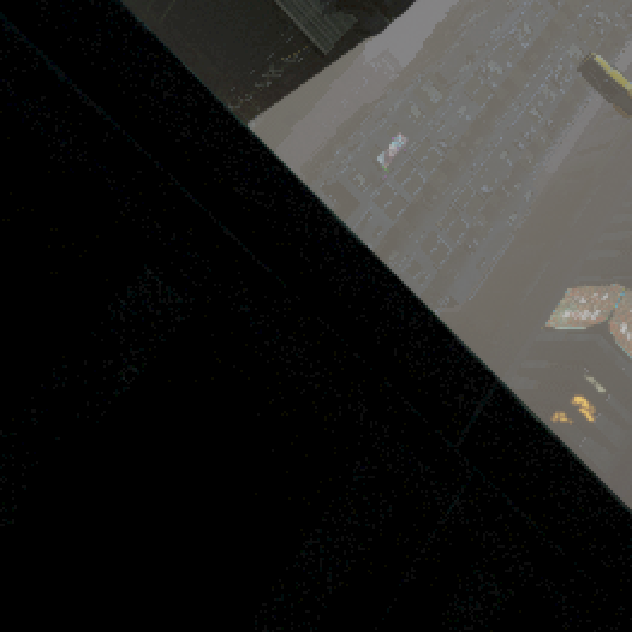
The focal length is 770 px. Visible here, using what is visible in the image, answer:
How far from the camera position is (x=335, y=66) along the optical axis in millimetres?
71036

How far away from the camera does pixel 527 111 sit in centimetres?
7383

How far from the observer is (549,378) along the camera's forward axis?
3125 inches

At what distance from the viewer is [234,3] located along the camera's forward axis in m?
13.2

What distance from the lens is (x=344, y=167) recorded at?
6735cm

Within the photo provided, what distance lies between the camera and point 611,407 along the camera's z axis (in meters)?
78.3

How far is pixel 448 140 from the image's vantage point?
229 feet

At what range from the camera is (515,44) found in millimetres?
73235

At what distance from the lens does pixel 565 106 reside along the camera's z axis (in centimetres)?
7769
